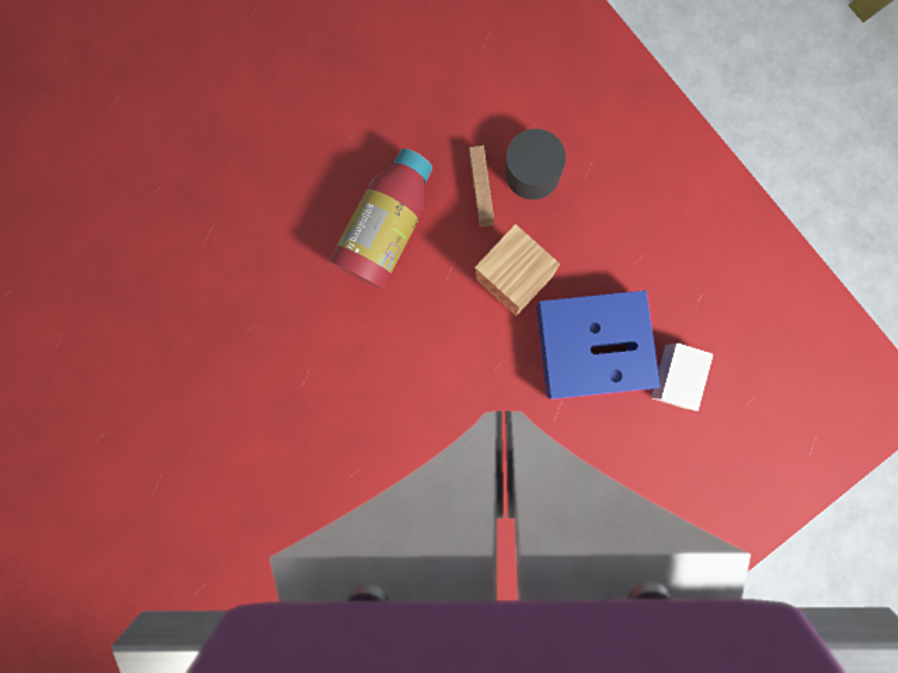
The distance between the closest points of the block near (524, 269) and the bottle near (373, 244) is 6.5 centimetres.
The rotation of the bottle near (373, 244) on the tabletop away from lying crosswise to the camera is 64°.
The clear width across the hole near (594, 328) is 0.9 centimetres.
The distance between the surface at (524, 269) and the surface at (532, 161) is 9.8 centimetres.
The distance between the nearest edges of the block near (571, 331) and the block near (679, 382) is 0.5 centimetres.
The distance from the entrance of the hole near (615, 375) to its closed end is 0.5 centimetres.
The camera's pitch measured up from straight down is 7°.
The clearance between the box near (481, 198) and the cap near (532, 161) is 1.7 centimetres.
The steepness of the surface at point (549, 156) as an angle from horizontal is 0°.
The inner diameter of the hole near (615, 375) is 1.1 centimetres.
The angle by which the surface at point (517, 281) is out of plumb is 90°.
